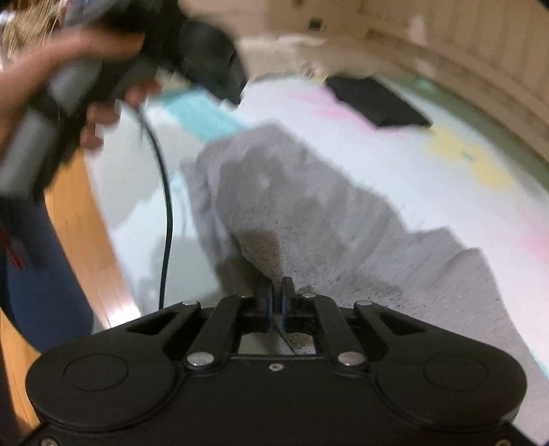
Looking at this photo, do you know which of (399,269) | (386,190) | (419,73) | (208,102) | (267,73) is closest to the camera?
(399,269)

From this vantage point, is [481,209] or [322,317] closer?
[322,317]

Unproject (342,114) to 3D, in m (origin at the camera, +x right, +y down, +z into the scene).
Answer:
(0.151, -0.284, 0.558)

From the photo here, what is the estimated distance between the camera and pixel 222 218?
10.57 inches

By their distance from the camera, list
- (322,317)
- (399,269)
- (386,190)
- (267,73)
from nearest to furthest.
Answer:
(322,317) < (399,269) < (386,190) < (267,73)

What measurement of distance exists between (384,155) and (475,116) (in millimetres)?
849

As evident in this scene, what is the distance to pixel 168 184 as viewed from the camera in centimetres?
30.8

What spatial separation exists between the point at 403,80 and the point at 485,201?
88.0 centimetres

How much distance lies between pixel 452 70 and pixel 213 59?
122.9 cm

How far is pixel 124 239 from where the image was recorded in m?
0.25

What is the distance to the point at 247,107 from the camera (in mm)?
510

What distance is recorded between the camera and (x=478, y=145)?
62.1 cm

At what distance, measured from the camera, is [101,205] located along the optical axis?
0.28 m

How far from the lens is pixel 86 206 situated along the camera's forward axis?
3.738 ft

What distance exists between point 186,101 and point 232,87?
0.43 metres

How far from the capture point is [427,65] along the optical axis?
87.0cm

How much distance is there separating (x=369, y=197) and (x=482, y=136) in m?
0.81

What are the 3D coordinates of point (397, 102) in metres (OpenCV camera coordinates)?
(0.333, -0.367, 0.604)

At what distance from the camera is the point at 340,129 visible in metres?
0.49

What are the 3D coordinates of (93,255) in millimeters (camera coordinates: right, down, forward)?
(-871, 112, 958)

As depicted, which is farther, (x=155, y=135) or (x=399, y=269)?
(x=155, y=135)

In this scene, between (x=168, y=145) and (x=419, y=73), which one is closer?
(x=168, y=145)

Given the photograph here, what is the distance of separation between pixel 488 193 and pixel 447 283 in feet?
1.23
